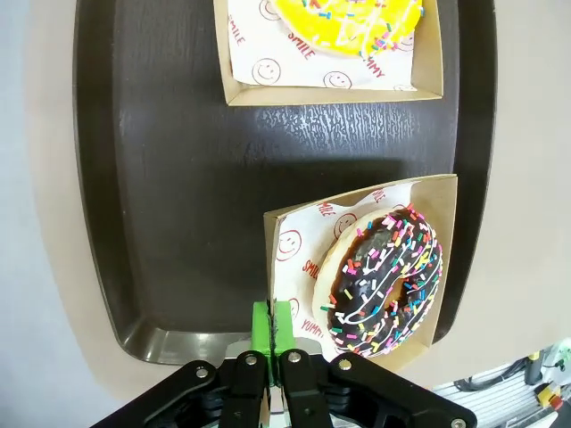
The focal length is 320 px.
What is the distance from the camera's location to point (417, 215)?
0.558 feet

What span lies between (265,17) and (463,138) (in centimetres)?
16.9

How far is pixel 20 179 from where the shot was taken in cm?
20.0

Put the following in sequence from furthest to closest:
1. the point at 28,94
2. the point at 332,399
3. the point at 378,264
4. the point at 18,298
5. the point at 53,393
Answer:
the point at 53,393, the point at 18,298, the point at 28,94, the point at 378,264, the point at 332,399

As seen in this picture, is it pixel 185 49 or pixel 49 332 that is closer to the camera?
pixel 185 49

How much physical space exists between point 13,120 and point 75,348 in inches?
8.56

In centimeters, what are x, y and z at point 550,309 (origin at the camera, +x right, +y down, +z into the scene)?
(37.1, 12.2, 32.0)

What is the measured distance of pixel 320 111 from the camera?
0.207 m

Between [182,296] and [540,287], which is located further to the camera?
[540,287]

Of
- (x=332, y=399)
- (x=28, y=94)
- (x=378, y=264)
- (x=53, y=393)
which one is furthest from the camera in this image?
(x=53, y=393)

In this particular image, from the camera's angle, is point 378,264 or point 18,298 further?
point 18,298

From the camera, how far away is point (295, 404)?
0.076m

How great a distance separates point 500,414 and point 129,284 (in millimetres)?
1000

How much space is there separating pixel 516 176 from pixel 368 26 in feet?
0.683

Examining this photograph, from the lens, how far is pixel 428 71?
176 mm

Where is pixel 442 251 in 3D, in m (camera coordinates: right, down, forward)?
(0.109, 0.020, 0.197)

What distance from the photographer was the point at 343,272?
0.153 m

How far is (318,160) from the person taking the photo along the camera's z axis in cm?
22.0

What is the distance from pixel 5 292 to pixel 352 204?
32.5 cm

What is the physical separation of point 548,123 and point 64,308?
0.494 metres

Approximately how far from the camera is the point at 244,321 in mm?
261

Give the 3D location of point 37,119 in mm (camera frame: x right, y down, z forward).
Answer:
(-183, -76, 188)

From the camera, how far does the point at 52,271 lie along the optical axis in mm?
230
